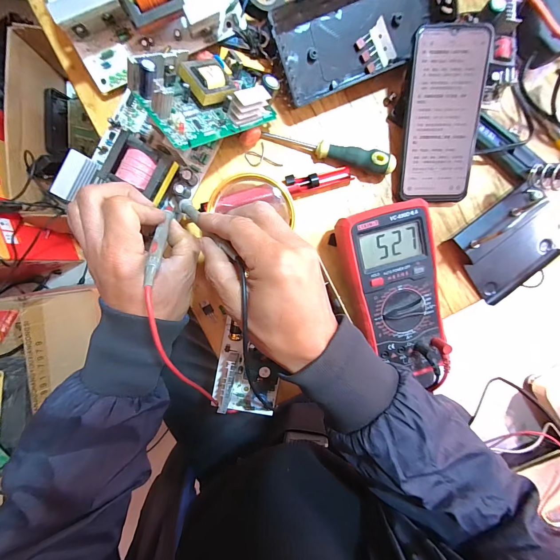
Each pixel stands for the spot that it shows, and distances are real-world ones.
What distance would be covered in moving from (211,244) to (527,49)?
0.388 metres

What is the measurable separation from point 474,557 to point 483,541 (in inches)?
0.84

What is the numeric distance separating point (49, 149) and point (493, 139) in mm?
913

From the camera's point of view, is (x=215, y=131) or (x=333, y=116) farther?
(x=333, y=116)

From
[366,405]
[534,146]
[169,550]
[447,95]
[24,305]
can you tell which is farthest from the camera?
[24,305]

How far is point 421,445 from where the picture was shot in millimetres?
214

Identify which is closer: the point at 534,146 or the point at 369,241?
the point at 369,241

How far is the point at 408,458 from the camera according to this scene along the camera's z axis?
0.213 meters

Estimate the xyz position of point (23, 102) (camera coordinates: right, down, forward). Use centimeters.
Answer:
(-57.9, -40.1, 66.1)

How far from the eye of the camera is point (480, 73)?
11.47 inches

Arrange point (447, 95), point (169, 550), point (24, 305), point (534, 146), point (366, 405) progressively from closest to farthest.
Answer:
1. point (366, 405)
2. point (169, 550)
3. point (447, 95)
4. point (534, 146)
5. point (24, 305)

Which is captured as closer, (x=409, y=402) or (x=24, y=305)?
(x=409, y=402)

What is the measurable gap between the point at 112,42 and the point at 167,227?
7.68 inches

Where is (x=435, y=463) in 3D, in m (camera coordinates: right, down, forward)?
(0.115, 0.135, 0.217)

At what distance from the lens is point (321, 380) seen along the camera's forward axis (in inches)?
8.49

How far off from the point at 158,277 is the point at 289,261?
11.7 centimetres

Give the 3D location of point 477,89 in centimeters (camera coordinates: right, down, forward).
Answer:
(19.9, -19.2, 29.5)

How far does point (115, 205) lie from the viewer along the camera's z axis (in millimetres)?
224

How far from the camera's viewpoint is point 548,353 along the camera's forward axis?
884 millimetres

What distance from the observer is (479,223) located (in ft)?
1.059

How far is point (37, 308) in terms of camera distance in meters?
0.505

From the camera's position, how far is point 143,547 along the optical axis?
273 millimetres

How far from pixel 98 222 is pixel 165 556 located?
11.34 inches
